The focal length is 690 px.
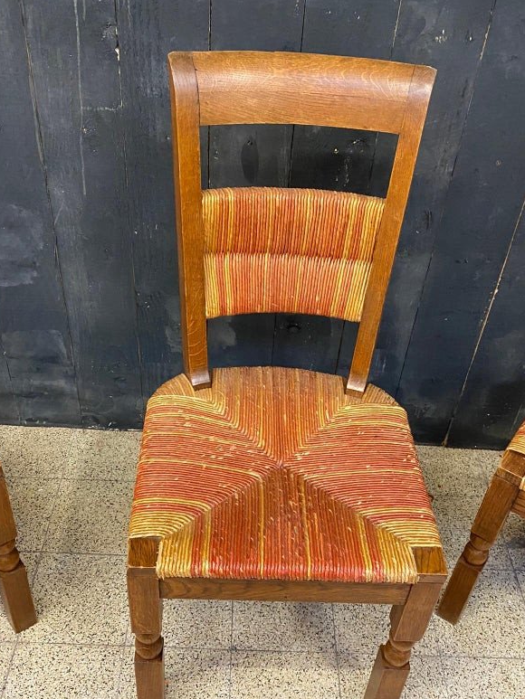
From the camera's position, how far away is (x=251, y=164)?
1431 mm

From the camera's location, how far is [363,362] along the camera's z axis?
1324 millimetres

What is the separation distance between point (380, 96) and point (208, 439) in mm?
637

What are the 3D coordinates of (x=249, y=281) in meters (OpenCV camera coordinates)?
(-0.02, -0.12, 1.28)

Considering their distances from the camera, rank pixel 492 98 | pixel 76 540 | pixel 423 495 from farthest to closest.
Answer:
pixel 76 540
pixel 492 98
pixel 423 495

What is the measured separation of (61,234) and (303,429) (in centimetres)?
72

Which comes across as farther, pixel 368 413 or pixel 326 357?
pixel 326 357

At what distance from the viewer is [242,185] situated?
1463mm

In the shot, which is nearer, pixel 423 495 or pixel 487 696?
pixel 423 495

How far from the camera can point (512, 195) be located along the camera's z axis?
4.85 ft

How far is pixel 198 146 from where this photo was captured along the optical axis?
1.13m

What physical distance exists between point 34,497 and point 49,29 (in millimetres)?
1050

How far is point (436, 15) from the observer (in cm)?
127

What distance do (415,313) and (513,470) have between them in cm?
52

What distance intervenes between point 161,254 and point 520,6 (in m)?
0.85

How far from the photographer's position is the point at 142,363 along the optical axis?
5.75 ft

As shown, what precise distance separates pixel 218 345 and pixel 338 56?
0.76 metres

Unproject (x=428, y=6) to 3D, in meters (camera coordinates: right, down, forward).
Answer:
(0.30, -0.61, 1.26)

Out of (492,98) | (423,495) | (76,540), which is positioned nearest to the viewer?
(423,495)

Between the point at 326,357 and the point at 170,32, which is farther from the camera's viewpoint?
the point at 326,357

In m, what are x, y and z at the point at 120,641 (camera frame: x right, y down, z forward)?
(-0.29, 0.60, 1.41)

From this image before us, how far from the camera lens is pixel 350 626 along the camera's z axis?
57.7 inches

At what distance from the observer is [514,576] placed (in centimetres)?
159
